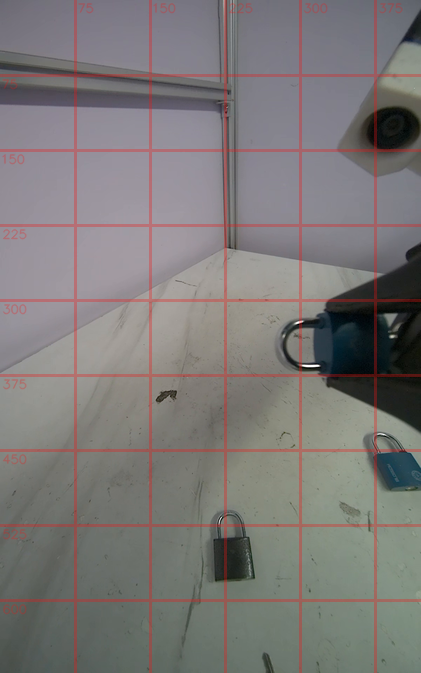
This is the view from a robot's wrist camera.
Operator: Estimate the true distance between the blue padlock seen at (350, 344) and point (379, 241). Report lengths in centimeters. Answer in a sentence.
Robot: The Euclidean distance from the blue padlock seen at (350, 344) to point (379, 241) measures 73.4 cm.
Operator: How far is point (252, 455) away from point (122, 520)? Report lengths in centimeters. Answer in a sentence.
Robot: As the crow flies, point (252, 455) to point (122, 520) is 14.9 cm.
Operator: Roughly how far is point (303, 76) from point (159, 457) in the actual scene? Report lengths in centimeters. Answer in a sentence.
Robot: The distance from point (303, 76) to point (159, 457) is 83.4 cm.
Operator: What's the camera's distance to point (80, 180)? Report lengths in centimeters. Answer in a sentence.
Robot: The z-distance from the camera to point (80, 180) is 44.0 cm.
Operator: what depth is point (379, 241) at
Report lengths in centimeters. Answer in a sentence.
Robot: Point (379, 241) appears at a camera distance of 63.9 cm.
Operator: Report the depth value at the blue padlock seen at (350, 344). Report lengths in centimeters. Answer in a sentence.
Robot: Measured from the camera, the blue padlock seen at (350, 344) is 8.0 cm away.
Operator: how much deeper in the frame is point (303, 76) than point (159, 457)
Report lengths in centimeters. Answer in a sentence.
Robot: The distance from the camera to point (303, 76) exceeds that to point (159, 457) by 24.9 cm.
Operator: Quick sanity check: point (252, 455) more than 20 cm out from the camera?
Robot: yes
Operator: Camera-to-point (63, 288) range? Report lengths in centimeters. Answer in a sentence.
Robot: From where the picture was taken, point (63, 288) is about 48.2 cm away.
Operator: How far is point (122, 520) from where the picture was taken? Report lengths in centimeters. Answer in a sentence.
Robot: Point (122, 520) sits 24.5 cm from the camera.
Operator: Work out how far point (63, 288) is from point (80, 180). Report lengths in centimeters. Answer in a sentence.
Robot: The distance separating point (63, 288) and point (80, 180) is roughly 20.3 cm.
